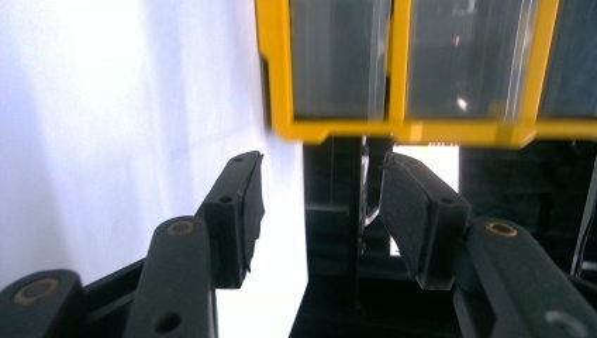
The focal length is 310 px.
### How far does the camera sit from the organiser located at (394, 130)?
250 mm

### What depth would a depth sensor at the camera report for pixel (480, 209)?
1799 mm

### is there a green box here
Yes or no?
no

